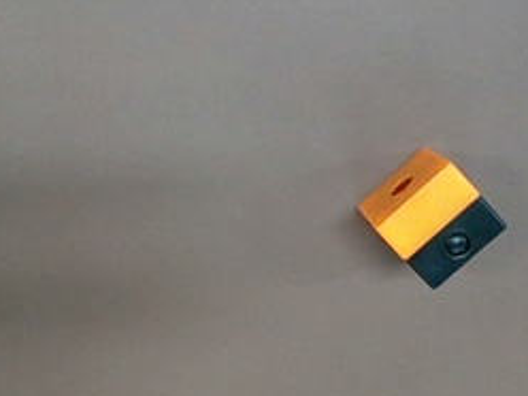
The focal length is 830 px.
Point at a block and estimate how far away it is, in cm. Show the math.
Location: (429, 209)
Opposite edges: (395, 173), (469, 258)
Size in the image = √((469 - 395)² + (258 - 173)²) = 113 px
Real size ≈ 8.5 cm
Distance = focal length · real size / size in the image = 830 · 8.5 / 113 = 62.4 cm
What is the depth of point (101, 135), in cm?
65.3
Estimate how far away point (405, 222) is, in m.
0.59
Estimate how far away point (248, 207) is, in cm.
66.3
